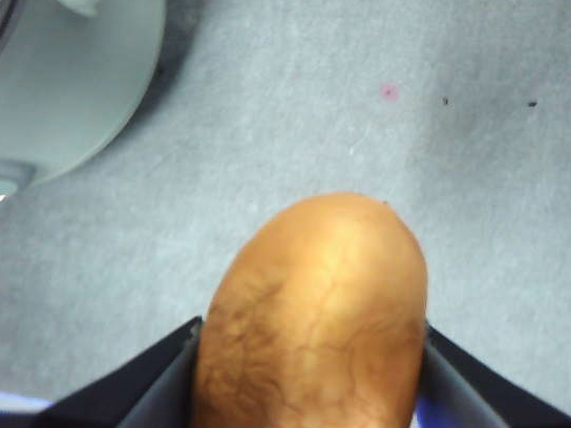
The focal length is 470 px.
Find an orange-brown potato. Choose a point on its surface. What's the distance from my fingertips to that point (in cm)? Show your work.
Where the fingertips would meet: at (311, 327), depth ≈ 13.4 cm
Orange-brown potato: at (314, 332), depth ≈ 9.0 cm
Forward = object depth - fingertip depth = 9.0 - 13.4 = -4.4 cm
Right of the fingertips ≈ 0.1 cm
Down from the fingertips ≈ -0.8 cm
Total distance = √(forward² + right² + down²) = √((-4.4)² + 0.1² + (-0.8)²) = 4.5 cm
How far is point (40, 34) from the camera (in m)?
0.219
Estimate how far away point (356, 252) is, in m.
0.098
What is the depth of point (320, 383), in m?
0.088
